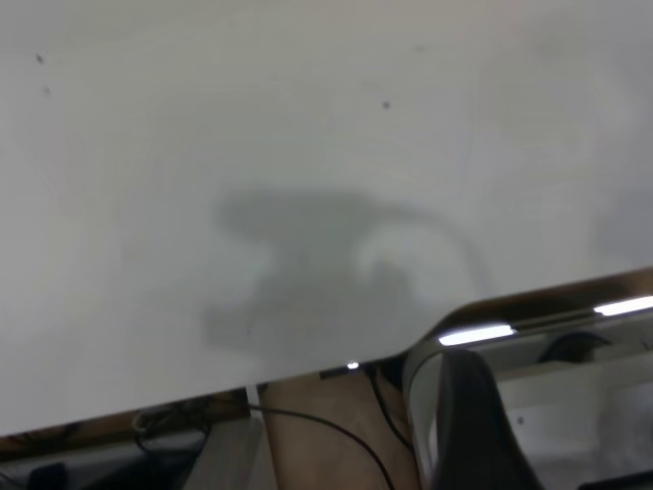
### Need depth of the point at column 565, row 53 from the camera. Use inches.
Maybe 15.3 inches.

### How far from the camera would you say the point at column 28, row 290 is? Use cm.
I'd say 39.4 centimeters.

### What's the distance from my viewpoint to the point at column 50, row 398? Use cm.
40.0 centimeters.

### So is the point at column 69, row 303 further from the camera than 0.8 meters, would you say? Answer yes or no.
No.

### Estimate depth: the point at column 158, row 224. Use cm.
39.2 centimeters from the camera.

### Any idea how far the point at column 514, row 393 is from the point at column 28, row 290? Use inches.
~21.0 inches

